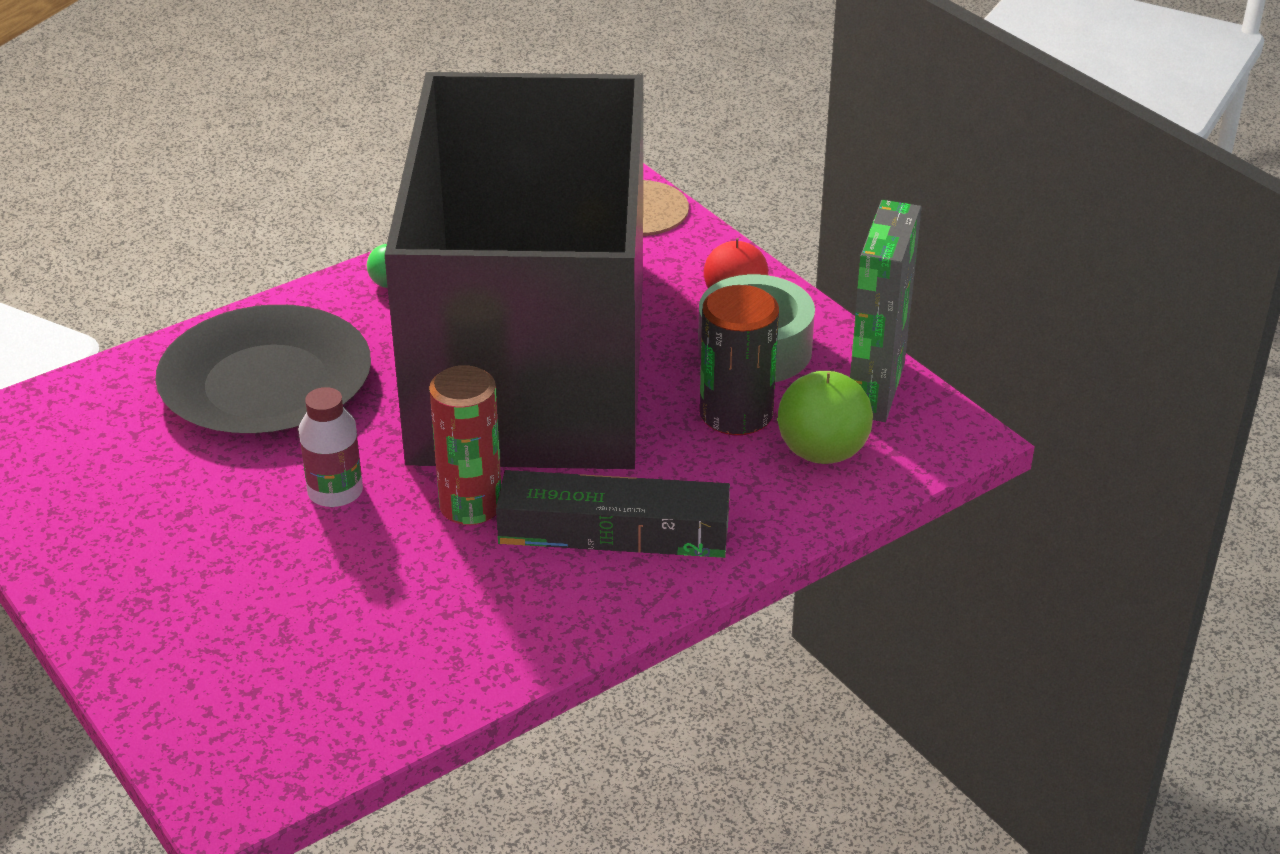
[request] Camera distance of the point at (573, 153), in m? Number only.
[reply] 1.84
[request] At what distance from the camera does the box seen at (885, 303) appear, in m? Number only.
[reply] 1.67
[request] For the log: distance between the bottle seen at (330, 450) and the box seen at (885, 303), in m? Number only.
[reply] 0.48
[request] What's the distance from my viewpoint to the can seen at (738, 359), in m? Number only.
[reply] 1.67
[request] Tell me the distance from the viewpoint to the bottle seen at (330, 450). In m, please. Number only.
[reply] 1.62
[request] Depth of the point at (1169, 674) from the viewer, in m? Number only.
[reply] 2.14
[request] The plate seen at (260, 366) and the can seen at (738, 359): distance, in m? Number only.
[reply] 0.45
